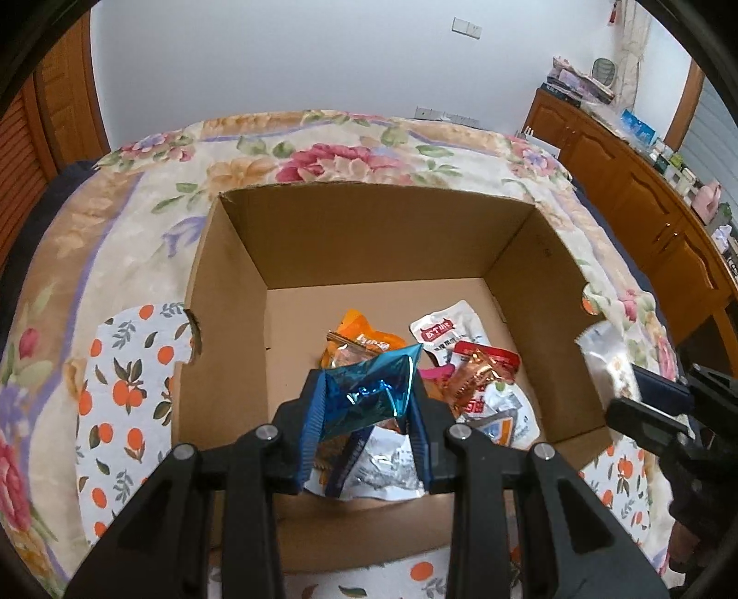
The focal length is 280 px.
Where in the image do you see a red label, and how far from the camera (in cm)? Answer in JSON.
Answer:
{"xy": [444, 330], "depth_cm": 28.6}

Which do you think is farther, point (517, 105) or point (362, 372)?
point (517, 105)

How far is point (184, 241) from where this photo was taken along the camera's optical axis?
351 millimetres

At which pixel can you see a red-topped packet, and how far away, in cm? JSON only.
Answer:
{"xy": [503, 357], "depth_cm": 23.0}

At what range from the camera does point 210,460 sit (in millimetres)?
67

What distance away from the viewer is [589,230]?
1.838ft

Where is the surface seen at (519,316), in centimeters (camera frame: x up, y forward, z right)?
(-1.2, 28.9, 17.4)

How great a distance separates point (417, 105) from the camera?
129.2 centimetres

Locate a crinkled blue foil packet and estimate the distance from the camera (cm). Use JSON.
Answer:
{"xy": [369, 396], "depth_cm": 10.3}

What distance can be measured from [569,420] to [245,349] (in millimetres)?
306

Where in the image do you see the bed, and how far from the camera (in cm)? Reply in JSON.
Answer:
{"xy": [151, 217], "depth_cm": 36.2}

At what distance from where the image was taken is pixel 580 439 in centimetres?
18.5

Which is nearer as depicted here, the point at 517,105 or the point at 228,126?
the point at 228,126

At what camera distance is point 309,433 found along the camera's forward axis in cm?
8.5

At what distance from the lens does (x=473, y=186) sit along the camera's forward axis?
541 mm

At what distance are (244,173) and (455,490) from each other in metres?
0.575

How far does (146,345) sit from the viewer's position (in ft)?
0.763

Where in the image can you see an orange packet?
[357,334]

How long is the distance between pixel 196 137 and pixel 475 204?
2.183ft

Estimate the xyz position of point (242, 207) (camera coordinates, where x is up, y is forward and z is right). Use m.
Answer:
(0.080, 0.203, -0.099)

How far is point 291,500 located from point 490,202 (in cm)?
31.9

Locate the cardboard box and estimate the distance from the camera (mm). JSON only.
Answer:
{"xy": [517, 248], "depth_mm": 284}

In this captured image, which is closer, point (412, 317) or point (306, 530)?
point (306, 530)
